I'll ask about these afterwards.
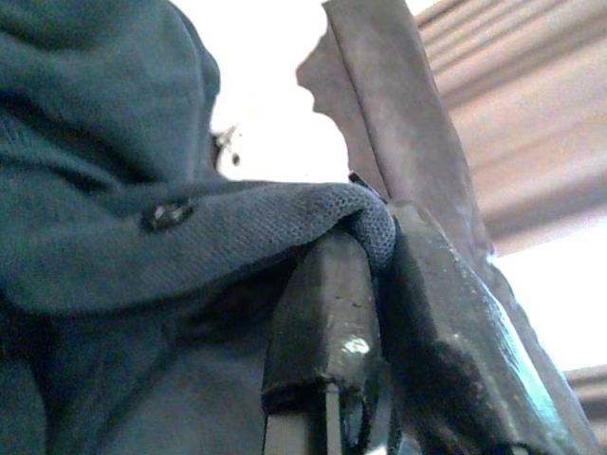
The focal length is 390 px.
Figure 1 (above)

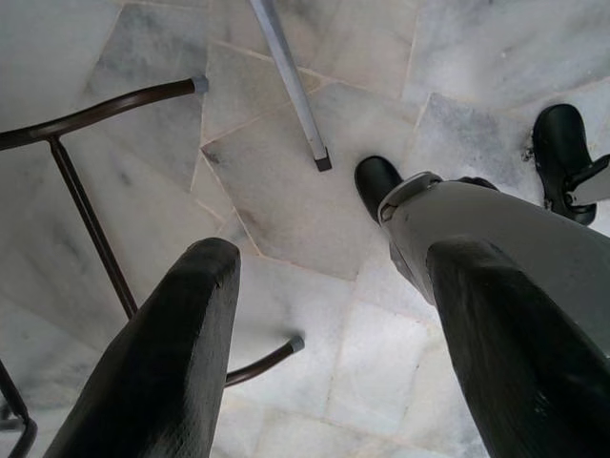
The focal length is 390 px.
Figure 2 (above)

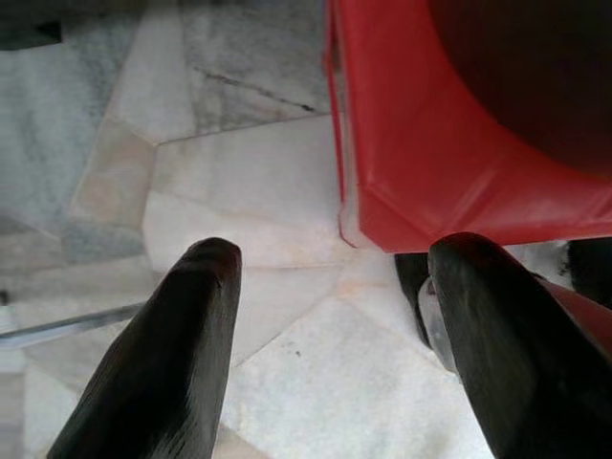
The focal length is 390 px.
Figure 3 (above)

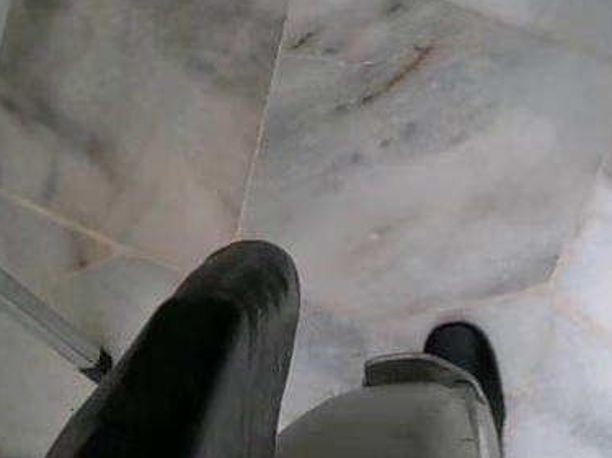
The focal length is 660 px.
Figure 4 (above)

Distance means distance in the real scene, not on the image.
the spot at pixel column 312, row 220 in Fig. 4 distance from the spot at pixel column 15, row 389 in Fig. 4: 37.3 cm.
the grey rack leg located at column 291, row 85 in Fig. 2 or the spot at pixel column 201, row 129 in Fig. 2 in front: The grey rack leg located at column 291, row 85 in Fig. 2.
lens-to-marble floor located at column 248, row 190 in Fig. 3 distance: 67.1 cm.
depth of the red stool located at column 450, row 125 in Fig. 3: 20.0 cm.
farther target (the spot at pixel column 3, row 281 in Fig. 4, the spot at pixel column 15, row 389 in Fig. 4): The spot at pixel column 15, row 389 in Fig. 4.
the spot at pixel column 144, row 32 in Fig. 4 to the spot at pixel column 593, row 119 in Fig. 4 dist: 45.8 cm.
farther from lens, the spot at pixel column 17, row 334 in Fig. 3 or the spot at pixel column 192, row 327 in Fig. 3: The spot at pixel column 17, row 334 in Fig. 3.
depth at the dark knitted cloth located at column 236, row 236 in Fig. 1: 7.0 cm.
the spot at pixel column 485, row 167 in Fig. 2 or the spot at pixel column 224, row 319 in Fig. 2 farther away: The spot at pixel column 485, row 167 in Fig. 2.
